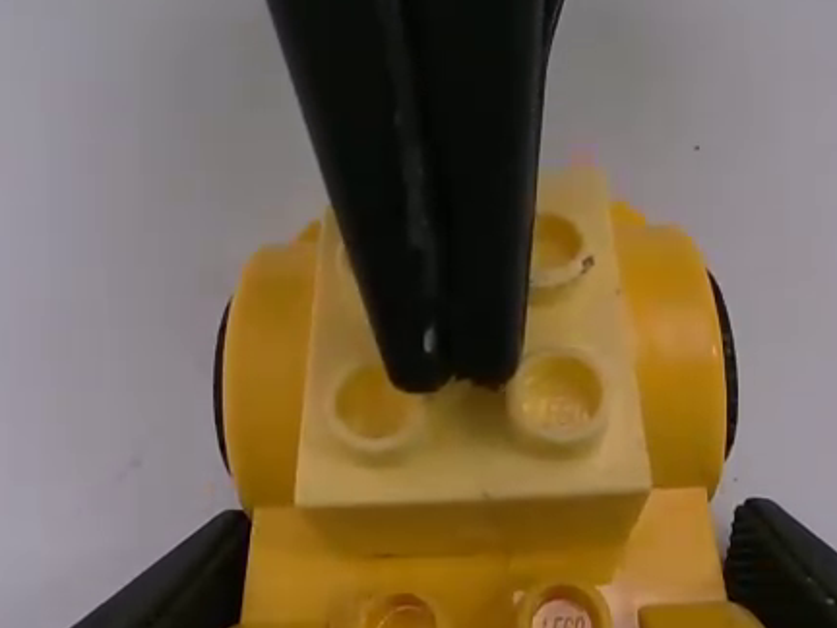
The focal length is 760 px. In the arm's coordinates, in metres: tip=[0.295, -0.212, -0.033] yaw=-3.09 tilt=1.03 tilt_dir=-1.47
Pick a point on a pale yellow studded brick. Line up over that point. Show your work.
Pale yellow studded brick: pixel (473, 454)
Where the gripper would land: (495, 549)
Error right in the picture ≈ 0.001 m
Error up in the picture ≈ 0.001 m
Picture right, in the arm's axes = (cos(yaw), sin(yaw)) = (cos(-3.09), sin(-3.09)) = (-0.999, -0.052)
Picture up, in the arm's axes = (-sin(yaw), cos(yaw)) = (0.052, -0.999)
Move = error right × picture right + error up × picture up = 0.001 × (-0.999, -0.052) + 0.001 × (0.052, -0.999) = (-0.001, -0.001) m
Target = tip + move = (0.295, -0.212) + (-0.001, -0.001) = (0.294, -0.213) m
Length of the move = √((-0.001)² + (-0.001)²) = 0.001 m
Lined up to begin with (within 0.02 m)? 0.001 < 0.02, so yes
